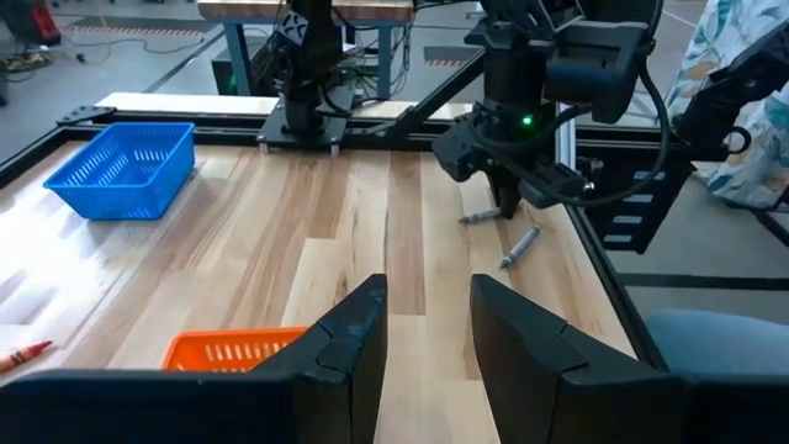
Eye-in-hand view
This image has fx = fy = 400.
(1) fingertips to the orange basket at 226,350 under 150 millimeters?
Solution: no
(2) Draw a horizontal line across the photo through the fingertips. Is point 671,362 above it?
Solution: no
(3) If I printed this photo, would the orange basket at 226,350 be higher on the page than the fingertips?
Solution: no
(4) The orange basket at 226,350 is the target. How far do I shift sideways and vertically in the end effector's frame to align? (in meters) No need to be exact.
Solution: 0.14 meters left and 0.13 meters down
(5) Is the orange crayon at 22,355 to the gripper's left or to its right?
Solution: left
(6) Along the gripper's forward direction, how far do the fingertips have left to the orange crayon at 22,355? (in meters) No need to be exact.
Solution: 0.17 meters
